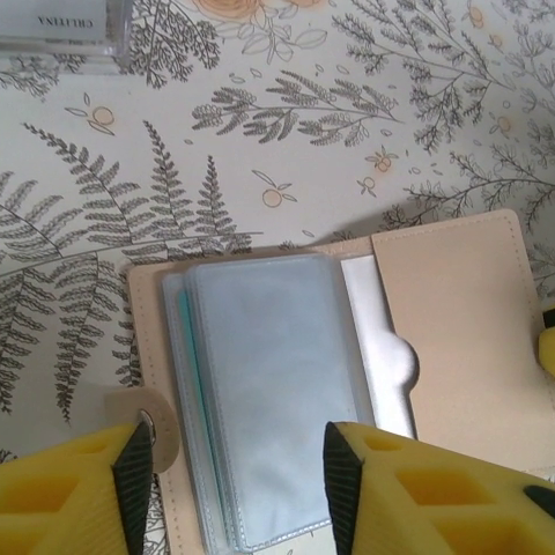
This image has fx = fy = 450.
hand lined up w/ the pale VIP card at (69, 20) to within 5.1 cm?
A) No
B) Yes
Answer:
A)
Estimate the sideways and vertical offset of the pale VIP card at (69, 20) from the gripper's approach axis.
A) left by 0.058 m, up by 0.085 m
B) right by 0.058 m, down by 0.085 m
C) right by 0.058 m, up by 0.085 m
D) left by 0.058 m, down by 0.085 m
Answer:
A)
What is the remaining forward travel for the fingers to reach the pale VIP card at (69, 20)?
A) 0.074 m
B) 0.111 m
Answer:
B)
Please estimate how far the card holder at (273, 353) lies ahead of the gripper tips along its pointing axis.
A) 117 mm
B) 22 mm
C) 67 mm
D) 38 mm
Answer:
C)
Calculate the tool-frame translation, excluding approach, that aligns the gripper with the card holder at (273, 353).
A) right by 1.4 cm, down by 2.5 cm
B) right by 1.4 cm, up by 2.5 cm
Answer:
A)
